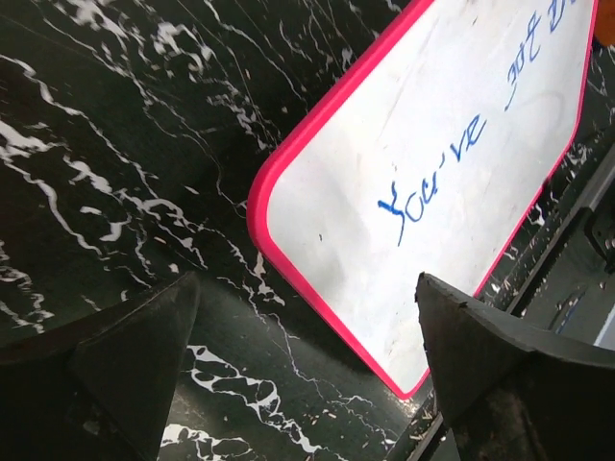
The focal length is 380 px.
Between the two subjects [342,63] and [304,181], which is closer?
[304,181]

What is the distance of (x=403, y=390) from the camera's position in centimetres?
30.4

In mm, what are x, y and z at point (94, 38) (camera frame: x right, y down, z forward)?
(-149, -136, 258)

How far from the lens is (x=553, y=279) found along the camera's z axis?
43.5 cm

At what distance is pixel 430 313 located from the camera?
13.1 cm

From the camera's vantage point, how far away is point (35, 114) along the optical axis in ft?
0.80

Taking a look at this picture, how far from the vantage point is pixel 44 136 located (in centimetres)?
24.5

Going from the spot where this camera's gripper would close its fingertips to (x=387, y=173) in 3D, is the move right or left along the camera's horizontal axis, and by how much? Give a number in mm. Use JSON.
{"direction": "right", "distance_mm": 40}

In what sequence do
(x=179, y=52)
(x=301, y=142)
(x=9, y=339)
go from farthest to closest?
1. (x=179, y=52)
2. (x=9, y=339)
3. (x=301, y=142)

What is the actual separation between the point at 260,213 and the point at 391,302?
0.431ft

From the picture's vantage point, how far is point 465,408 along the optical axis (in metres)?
0.10

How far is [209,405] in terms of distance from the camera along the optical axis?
0.923 ft

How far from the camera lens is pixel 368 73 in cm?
14.8

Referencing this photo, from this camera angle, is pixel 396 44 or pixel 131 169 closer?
pixel 396 44

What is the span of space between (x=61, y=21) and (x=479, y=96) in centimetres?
27.7

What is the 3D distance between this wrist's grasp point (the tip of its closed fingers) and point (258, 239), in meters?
0.03

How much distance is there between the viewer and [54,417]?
67 millimetres

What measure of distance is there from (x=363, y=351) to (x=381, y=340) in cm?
1.8

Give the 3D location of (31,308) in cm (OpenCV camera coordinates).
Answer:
(-17.9, 4.8, 23.9)

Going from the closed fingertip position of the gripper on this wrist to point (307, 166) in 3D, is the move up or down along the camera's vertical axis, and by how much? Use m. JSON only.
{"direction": "up", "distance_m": 0.045}

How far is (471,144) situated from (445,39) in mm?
80

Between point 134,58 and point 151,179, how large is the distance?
8.8 cm

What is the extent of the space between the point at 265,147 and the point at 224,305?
13.0 cm

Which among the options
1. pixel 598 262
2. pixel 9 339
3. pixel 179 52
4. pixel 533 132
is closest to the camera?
pixel 9 339

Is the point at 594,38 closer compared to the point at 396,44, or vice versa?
the point at 396,44

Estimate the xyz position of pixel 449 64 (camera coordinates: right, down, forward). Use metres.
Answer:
(0.070, -0.085, 0.186)

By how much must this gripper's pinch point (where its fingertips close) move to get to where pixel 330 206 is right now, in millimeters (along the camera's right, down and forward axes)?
(11, -31, 11)
